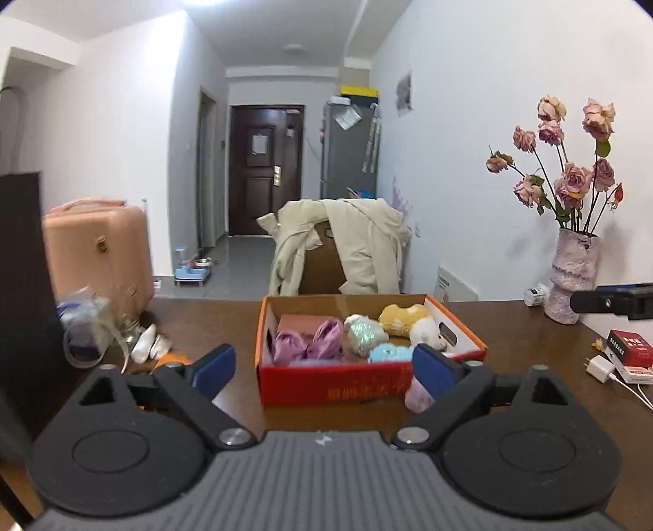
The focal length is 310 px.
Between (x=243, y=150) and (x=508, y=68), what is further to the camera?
(x=243, y=150)

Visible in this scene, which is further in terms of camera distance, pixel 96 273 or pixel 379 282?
pixel 379 282

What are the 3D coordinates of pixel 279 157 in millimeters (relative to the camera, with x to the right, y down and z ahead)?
(-708, -1800, 4486)

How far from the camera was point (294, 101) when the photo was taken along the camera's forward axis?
418.8 cm

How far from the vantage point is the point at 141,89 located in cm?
206.4

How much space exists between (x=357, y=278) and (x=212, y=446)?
1.138 metres

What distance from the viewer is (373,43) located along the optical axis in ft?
8.458

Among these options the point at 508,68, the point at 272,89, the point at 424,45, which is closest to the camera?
the point at 508,68

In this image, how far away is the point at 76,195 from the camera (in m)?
2.283

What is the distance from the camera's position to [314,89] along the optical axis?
4.122 m

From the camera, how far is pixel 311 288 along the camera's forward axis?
1.216 metres

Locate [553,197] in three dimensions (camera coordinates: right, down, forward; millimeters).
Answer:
(642, -210, 660)

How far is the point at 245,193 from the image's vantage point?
460.9 centimetres

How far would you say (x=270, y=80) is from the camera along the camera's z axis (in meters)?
4.004

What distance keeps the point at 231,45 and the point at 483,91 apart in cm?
329.6

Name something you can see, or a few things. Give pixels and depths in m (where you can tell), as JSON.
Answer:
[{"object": "purple bow", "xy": [308, 347], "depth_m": 0.450}, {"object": "lilac fluffy slipper", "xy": [418, 396]}, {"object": "coat-draped chair", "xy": [339, 245], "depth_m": 1.190}, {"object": "yellow plush", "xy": [404, 319], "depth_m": 0.547}, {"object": "white plush", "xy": [429, 333], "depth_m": 0.499}, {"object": "light blue plush", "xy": [390, 353], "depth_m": 0.446}]

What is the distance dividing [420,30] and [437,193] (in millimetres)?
1242

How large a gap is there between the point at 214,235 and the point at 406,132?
3026 mm
